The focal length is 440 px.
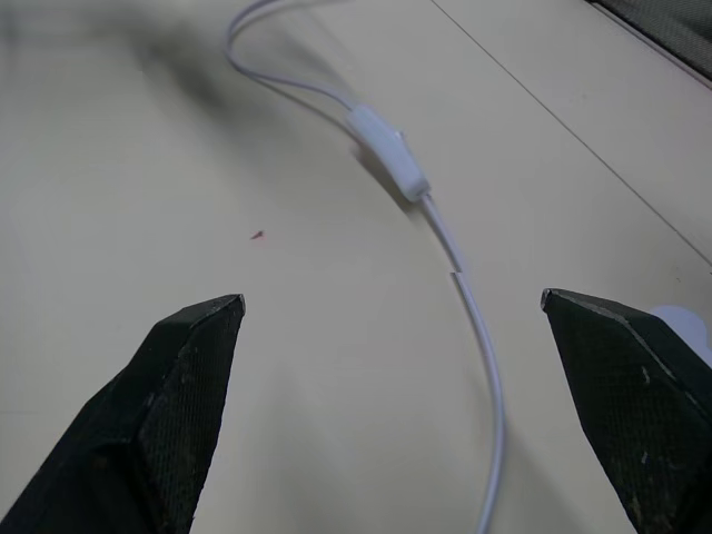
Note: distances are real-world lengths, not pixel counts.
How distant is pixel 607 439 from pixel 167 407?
74mm

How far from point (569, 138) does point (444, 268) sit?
6.06 inches

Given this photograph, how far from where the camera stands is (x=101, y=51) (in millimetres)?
275

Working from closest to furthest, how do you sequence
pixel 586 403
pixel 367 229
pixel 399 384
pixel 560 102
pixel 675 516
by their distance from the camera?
pixel 675 516, pixel 586 403, pixel 399 384, pixel 367 229, pixel 560 102

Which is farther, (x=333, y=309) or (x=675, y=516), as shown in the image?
(x=333, y=309)

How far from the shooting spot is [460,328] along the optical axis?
19.8cm

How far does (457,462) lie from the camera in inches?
6.42

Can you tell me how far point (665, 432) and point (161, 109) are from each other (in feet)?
0.89

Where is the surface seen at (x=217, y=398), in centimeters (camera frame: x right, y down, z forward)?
(-2.6, 2.5, 8.4)

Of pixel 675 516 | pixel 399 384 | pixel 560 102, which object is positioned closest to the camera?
pixel 675 516

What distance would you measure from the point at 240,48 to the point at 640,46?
33.9 cm

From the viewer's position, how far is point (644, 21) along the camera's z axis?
0.38 metres

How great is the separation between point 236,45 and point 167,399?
29.4 cm

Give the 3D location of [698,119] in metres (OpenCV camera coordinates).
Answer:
(0.262, -0.111, 0.327)

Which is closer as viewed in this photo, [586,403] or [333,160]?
[586,403]

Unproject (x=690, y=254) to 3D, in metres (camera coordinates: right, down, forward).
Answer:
(0.195, -0.007, 0.249)

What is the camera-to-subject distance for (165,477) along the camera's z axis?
63 mm

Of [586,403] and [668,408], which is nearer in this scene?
[668,408]

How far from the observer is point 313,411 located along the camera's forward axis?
0.502ft

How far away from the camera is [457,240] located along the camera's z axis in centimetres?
22.7

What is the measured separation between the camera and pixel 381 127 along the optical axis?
23.1 cm

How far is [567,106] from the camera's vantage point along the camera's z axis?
314mm
